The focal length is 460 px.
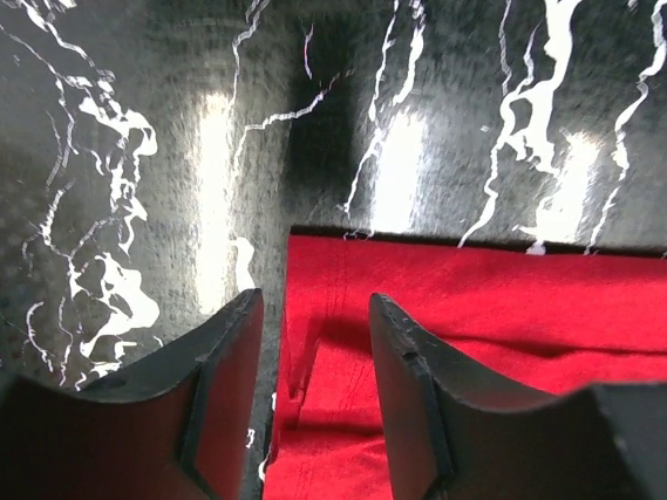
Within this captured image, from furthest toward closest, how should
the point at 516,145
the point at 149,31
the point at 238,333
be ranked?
the point at 516,145 > the point at 149,31 > the point at 238,333

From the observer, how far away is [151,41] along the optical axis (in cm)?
16.1

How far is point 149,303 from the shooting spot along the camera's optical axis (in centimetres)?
20.7

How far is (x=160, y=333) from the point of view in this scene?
21.4cm

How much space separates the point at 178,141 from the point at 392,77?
8.5 cm

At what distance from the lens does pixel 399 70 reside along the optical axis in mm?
168

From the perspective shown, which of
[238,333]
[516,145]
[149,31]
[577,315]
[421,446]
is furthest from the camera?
[577,315]

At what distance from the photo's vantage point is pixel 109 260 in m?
0.197

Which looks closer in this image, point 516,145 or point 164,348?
point 164,348

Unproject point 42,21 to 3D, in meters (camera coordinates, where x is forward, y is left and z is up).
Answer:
(0.157, 0.104, 0.082)

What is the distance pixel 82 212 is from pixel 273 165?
8.3cm

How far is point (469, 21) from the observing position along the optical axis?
0.162 m

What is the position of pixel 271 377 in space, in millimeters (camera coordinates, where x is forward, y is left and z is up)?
(227, 31, -63)

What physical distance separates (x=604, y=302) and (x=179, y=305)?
19.4 centimetres

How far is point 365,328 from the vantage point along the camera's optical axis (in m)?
0.209

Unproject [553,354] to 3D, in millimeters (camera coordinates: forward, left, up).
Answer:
(222, -106, -50)

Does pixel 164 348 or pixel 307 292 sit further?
pixel 307 292

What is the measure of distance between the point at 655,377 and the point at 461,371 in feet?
0.667

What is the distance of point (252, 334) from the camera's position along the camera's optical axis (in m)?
0.129

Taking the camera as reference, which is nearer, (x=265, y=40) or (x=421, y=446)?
(x=421, y=446)

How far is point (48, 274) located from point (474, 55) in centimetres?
20.0

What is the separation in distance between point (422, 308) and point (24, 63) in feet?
0.607

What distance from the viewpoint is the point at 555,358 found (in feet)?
0.729
